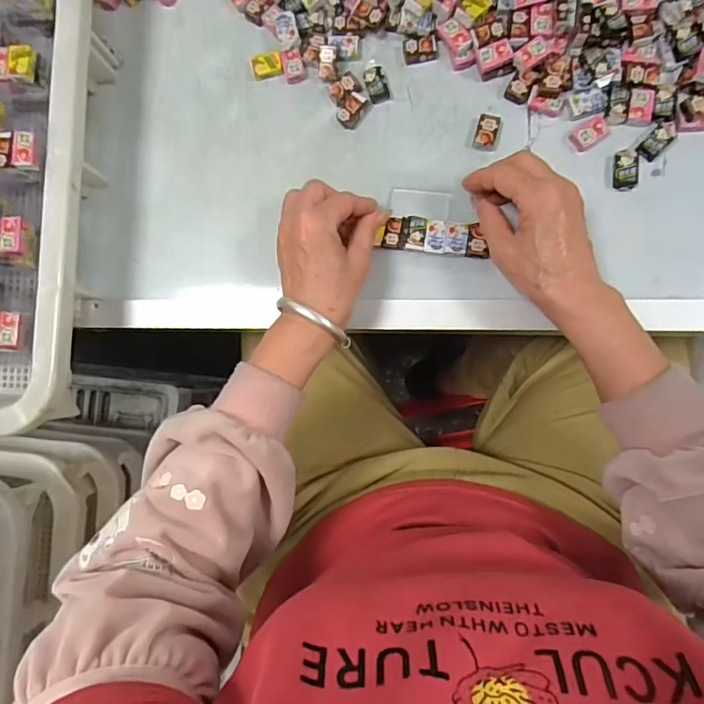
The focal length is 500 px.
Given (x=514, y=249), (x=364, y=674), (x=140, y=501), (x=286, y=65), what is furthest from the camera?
(x=286, y=65)

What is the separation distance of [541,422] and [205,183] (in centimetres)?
37.4

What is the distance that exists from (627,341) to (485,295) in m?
0.110

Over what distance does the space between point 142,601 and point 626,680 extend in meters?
0.228

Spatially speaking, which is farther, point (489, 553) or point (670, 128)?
point (670, 128)

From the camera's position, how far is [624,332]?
32.7 centimetres

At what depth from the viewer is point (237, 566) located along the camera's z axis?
31.7 cm

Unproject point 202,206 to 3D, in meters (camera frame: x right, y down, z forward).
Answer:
(-0.129, -0.125, 0.430)

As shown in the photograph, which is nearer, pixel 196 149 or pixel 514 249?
pixel 514 249

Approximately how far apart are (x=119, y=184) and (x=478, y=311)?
12.94 inches

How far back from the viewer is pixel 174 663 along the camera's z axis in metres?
0.245

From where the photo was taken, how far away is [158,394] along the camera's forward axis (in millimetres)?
668

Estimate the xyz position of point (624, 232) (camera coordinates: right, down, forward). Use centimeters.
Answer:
(21.5, -9.4, 39.4)

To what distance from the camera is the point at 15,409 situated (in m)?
0.369

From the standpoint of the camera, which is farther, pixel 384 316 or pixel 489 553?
pixel 384 316

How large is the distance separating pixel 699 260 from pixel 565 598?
0.940ft

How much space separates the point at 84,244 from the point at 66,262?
80mm

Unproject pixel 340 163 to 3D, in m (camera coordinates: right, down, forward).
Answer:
(-0.010, -0.158, 0.420)

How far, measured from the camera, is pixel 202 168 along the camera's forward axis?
43.2 cm

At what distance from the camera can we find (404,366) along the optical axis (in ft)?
3.364

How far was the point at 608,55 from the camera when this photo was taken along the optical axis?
0.390 meters

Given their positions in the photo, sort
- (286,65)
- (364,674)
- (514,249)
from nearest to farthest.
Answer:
(364,674) < (514,249) < (286,65)

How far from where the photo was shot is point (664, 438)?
1.041ft
